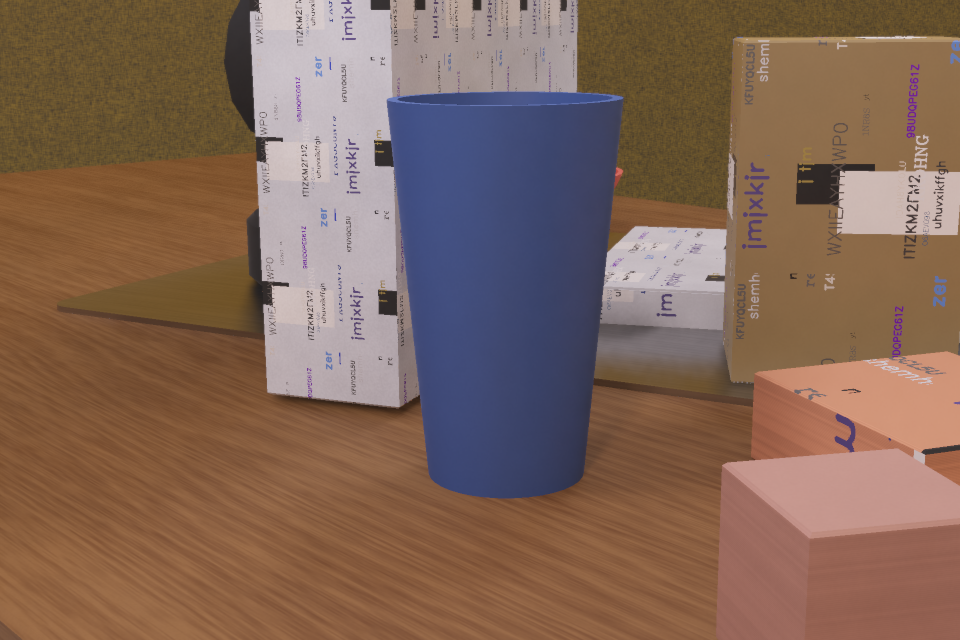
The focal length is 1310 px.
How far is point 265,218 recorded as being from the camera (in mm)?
453

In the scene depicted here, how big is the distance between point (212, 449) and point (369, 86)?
12.8 centimetres

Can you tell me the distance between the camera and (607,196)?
14.33 inches

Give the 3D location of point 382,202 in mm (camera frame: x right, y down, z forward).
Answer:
(-32, -39, 435)

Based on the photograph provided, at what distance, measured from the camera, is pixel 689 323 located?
0.562 meters

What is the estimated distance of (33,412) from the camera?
1.505ft

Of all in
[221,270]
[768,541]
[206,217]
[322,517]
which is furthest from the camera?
[206,217]

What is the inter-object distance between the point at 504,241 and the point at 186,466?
128 millimetres

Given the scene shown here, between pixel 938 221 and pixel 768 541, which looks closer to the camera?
pixel 768 541

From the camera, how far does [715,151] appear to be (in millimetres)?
3566

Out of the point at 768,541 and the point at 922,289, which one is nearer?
the point at 768,541

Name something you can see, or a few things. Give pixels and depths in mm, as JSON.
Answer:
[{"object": "cup", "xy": [505, 278], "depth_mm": 353}]

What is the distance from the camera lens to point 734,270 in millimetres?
471

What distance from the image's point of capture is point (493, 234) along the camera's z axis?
0.349m

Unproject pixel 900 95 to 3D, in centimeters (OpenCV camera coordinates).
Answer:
(14.4, -7.7, 44.7)

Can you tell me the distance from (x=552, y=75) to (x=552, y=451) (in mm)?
244

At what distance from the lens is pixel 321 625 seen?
0.970 feet

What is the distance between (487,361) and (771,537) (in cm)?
12.3
